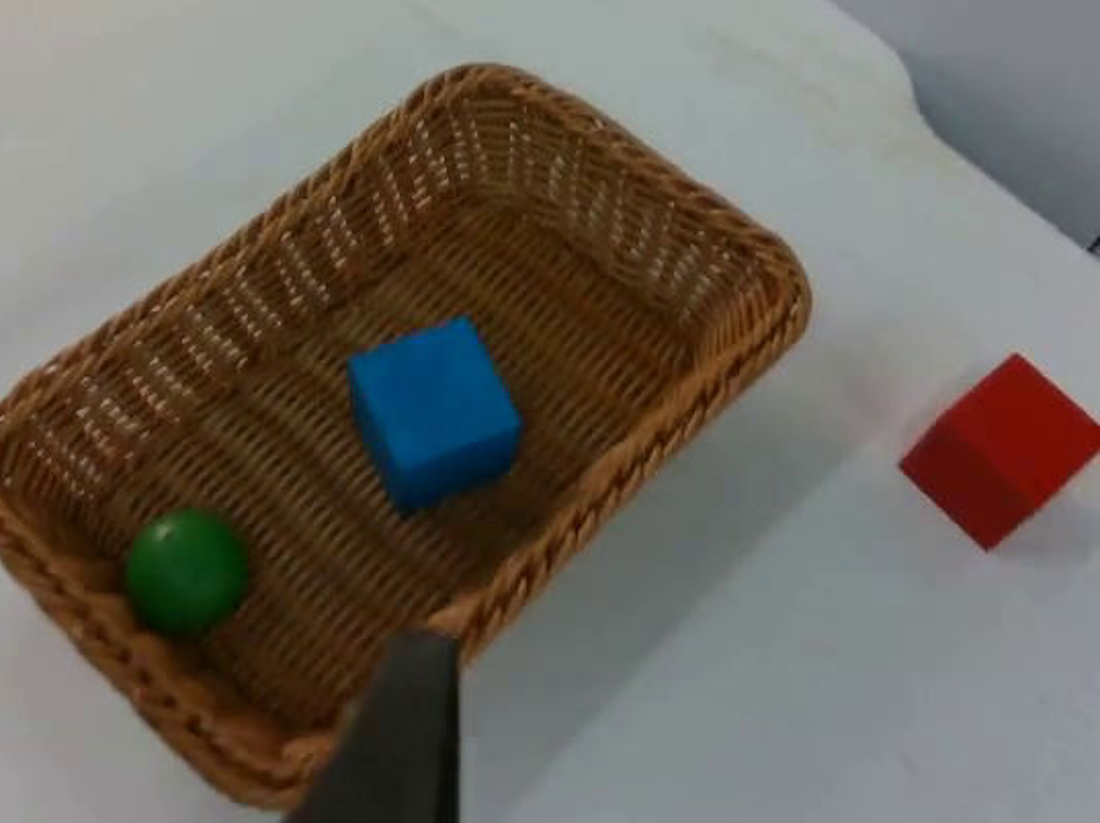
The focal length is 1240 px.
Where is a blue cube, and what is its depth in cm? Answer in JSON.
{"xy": [435, 408], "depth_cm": 48.1}
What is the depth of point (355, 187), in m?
0.541
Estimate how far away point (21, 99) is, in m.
0.626
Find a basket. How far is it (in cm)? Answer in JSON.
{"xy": [689, 387], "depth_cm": 47.6}
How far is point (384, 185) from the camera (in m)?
0.551
